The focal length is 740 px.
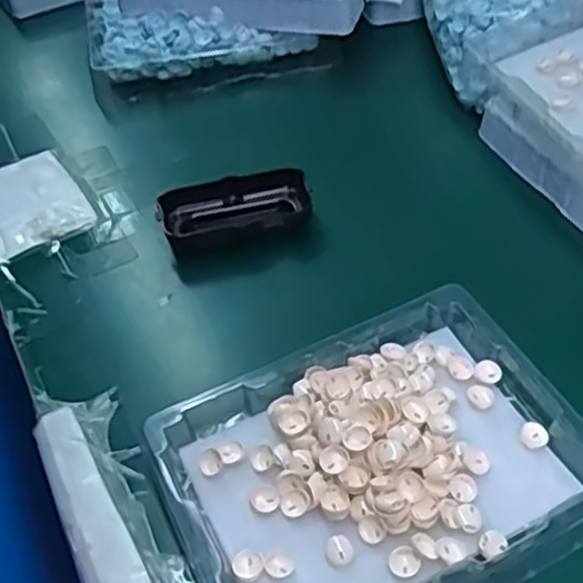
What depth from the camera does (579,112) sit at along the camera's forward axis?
52.4cm

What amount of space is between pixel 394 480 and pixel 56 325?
0.26m

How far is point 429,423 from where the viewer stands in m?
0.40

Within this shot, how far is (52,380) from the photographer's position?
1.563ft

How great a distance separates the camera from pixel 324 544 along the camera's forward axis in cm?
37.2

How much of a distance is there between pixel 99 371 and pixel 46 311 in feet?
0.25

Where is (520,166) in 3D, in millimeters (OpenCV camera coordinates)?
(174, -94, 570)

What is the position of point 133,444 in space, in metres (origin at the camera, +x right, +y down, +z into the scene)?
(-0.096, 0.093, 0.443)

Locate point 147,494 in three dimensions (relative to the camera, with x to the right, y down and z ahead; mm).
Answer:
(-82, 116, 412)

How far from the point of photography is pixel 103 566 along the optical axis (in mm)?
388

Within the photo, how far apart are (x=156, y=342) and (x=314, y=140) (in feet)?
0.97

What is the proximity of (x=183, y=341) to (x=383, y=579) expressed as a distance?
21.4cm

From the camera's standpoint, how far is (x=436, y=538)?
0.37 meters

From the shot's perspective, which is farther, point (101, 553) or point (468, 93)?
point (468, 93)

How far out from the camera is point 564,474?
0.39 metres

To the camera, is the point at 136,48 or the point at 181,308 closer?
the point at 181,308

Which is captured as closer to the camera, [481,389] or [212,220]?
[481,389]

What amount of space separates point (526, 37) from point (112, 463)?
44.6 centimetres

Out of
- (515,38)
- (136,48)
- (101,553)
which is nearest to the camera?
(101,553)

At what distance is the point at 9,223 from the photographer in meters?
0.58

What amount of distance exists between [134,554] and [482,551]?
0.602ft

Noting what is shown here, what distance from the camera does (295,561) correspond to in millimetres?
367

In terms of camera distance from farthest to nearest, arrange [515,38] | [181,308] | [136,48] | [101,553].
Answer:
[136,48], [515,38], [181,308], [101,553]
